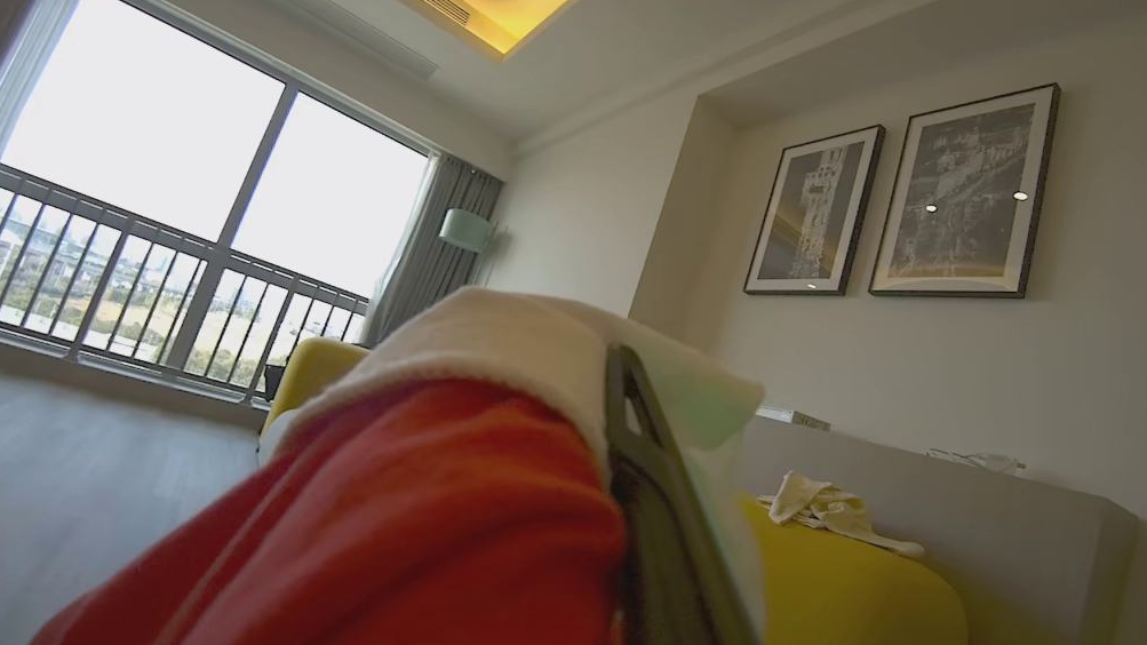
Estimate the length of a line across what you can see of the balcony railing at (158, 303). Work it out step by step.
Actual span: about 71.4 cm
Edge pixels: (136, 365), (185, 232)
Span in pixels = sqrt((185 - 136)^2 + (365 - 232)^2) = 142 px
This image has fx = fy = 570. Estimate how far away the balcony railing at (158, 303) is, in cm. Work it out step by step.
Depth = focal length * actual span / span in pixels = 570 * 71.4 / 142 = 286.6 cm
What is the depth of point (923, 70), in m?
1.83
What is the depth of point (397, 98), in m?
3.27
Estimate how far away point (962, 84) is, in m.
1.69
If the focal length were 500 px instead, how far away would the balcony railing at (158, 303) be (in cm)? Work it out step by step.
Depth = focal length * actual span / span in pixels = 500 * 71.4 / 142 = 251.4 cm
